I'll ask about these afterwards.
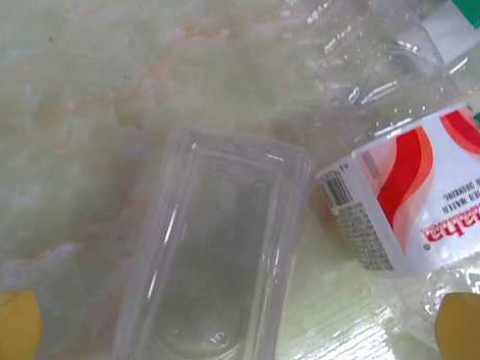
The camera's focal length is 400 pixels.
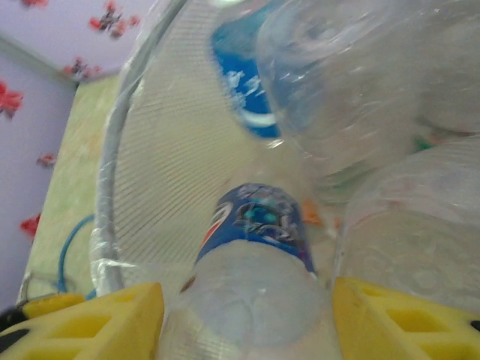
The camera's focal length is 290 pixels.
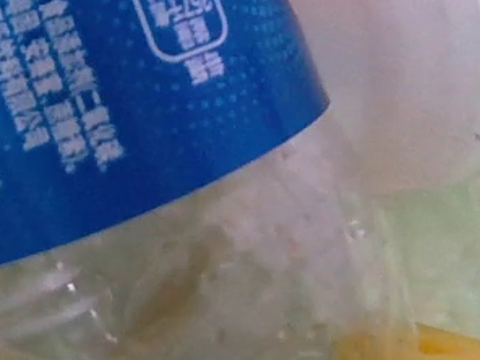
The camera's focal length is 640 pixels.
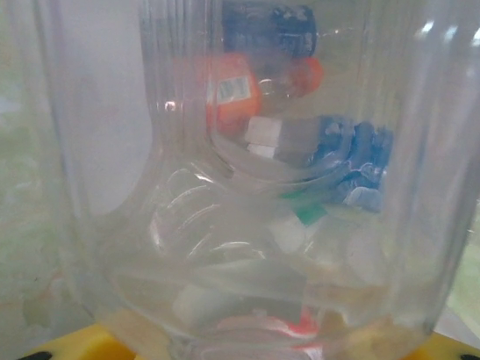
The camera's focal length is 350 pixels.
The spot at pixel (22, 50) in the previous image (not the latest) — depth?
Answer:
59 millimetres
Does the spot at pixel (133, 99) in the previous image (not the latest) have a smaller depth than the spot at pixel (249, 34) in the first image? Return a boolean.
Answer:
True
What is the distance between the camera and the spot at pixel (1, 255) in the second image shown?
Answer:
687 millimetres
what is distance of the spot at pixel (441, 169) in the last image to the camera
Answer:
277 millimetres
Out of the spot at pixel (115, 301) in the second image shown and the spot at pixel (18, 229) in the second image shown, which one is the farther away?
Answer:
The spot at pixel (18, 229) in the second image shown
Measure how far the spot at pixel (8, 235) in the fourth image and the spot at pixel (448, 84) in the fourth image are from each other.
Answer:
344 millimetres
